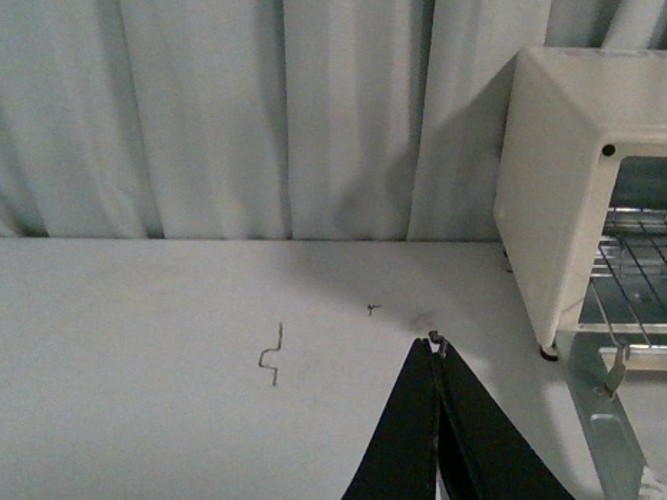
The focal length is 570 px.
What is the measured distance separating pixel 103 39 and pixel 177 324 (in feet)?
0.799

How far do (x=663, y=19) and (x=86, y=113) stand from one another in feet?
1.648

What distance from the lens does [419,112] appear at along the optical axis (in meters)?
0.498

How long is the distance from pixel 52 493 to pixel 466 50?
16.92 inches

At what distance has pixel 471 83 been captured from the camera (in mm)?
474

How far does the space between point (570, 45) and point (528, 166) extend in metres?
0.127

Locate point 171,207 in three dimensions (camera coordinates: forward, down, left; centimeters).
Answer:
(56.5, -4.2, 15.7)

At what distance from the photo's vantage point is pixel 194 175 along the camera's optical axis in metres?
0.542

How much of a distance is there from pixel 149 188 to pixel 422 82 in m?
0.278

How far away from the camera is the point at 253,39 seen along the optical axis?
46.4 cm

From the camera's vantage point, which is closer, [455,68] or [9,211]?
[455,68]

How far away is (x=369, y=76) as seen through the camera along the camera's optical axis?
0.476m

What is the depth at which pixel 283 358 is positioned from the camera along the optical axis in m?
0.460

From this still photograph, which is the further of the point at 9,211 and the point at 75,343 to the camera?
the point at 9,211

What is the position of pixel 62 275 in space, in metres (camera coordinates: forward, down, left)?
(0.551, 0.024, 0.253)

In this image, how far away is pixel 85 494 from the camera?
36.8 cm

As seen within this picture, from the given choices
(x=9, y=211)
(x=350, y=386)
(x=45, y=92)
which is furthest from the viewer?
(x=9, y=211)

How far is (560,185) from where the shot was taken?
0.371m

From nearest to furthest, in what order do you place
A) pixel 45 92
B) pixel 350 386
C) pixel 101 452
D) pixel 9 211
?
pixel 101 452
pixel 350 386
pixel 45 92
pixel 9 211

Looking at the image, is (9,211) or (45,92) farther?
(9,211)

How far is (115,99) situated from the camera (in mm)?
504

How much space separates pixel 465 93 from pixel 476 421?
17.40 inches

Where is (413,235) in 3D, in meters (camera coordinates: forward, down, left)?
(0.578, -0.015, -0.082)
